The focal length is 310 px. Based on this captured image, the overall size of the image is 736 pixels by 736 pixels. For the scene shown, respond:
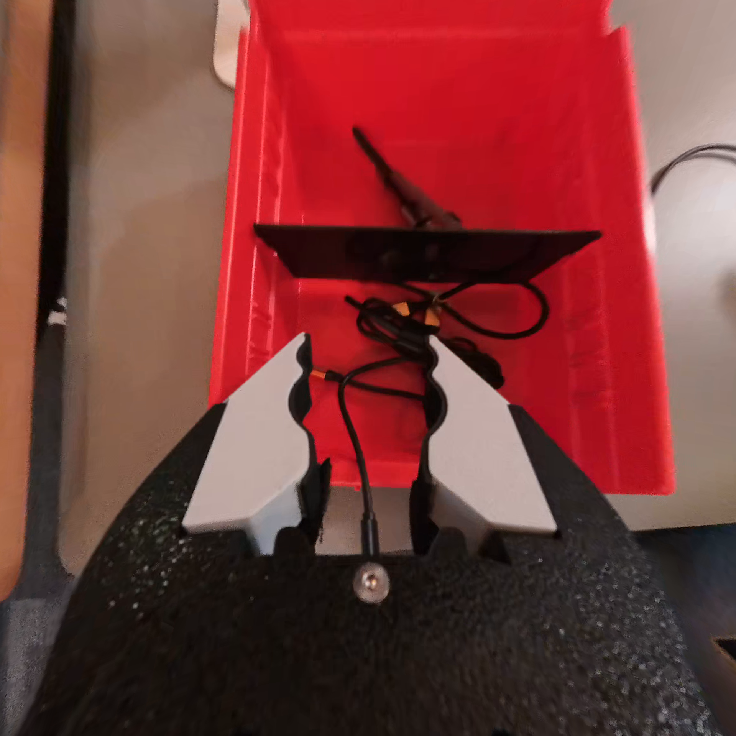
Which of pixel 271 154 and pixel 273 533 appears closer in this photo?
pixel 273 533

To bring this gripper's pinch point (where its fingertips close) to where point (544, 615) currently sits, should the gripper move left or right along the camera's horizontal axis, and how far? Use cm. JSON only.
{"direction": "right", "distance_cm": 2.6}

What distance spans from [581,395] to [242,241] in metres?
0.214

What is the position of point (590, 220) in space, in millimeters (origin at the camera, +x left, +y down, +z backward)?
(-132, -87, -183)

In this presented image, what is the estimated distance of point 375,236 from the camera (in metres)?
0.177

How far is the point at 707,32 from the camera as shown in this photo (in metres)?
0.281

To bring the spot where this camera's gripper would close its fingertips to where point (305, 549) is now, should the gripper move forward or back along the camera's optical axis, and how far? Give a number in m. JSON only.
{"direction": "back", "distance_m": 0.094}

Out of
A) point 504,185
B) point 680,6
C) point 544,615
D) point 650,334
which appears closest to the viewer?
point 544,615

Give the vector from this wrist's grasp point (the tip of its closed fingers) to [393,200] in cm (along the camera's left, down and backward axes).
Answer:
(-2.2, -12.9, -11.4)

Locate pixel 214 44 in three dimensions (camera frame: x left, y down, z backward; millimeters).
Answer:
(142, -300, -287)

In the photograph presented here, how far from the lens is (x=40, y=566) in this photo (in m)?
0.240

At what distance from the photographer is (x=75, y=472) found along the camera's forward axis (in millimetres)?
245

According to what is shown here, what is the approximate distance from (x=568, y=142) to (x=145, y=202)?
0.336 meters

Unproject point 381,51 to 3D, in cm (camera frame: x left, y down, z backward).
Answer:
(-0.9, -21.1, -20.6)

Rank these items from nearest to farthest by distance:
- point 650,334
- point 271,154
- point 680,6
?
point 650,334 → point 271,154 → point 680,6

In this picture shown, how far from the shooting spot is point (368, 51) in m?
0.207

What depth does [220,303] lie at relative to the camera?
0.153 m

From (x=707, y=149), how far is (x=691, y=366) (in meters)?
0.189

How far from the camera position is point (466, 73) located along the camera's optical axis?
0.218 meters

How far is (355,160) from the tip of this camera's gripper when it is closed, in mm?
206

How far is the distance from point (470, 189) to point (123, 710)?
12.67 inches

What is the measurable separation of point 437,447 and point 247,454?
0.047 meters

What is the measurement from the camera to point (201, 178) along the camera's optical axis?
10.83 inches

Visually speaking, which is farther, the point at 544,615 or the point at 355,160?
the point at 355,160

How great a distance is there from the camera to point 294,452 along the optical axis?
76mm

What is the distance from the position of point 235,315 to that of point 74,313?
20.7 centimetres

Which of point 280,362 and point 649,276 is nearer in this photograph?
point 280,362
